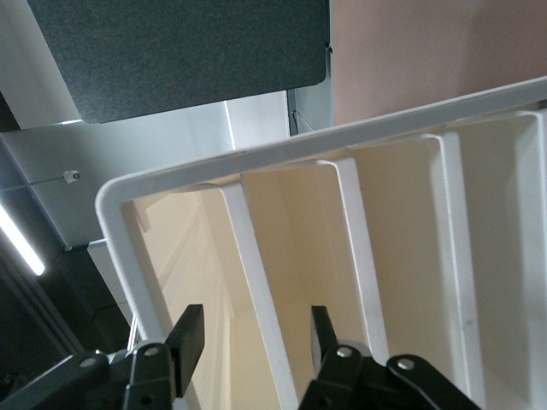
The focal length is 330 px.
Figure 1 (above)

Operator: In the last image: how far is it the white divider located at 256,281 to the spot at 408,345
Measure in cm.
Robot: 17.7 cm.
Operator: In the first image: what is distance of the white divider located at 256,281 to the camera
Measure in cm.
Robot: 19.4 cm.
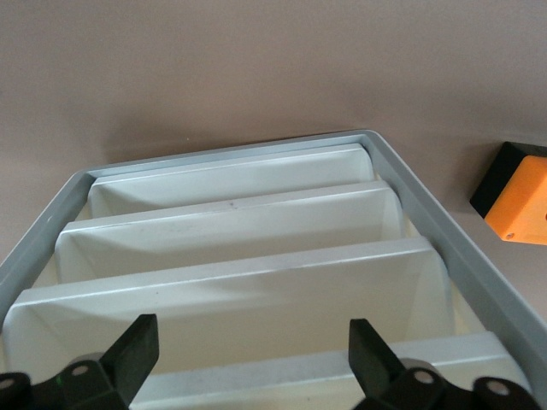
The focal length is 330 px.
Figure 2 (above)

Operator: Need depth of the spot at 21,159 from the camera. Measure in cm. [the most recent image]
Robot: 31.7 cm.
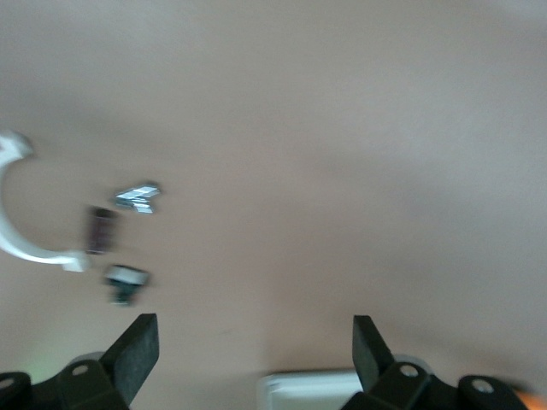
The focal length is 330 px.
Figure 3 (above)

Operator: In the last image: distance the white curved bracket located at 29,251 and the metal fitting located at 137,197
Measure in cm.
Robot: 18.4 cm.
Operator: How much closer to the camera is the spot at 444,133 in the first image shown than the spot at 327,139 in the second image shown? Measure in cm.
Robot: 10.5 cm.
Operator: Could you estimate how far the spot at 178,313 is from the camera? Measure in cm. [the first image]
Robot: 22.2 cm.
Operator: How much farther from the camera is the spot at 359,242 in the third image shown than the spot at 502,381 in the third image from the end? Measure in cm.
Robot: 18.8 cm.
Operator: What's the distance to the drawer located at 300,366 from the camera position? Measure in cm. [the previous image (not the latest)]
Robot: 14.6 cm.
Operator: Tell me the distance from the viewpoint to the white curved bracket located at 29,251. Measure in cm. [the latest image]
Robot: 46.8 cm.
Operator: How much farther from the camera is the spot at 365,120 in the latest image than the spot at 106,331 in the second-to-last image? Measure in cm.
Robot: 22.9 cm.
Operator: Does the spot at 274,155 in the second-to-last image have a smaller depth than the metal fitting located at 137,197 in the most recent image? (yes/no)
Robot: Yes.
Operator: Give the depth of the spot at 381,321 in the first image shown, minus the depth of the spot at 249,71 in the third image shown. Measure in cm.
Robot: -19.4 cm.
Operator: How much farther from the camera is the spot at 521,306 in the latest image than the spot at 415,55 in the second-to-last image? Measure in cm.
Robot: 27.4 cm.
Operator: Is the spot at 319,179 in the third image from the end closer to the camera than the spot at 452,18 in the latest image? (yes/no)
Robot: Yes.
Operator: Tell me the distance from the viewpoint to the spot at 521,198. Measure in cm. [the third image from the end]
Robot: 23.9 cm.
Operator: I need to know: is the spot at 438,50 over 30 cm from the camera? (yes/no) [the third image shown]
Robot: Yes.
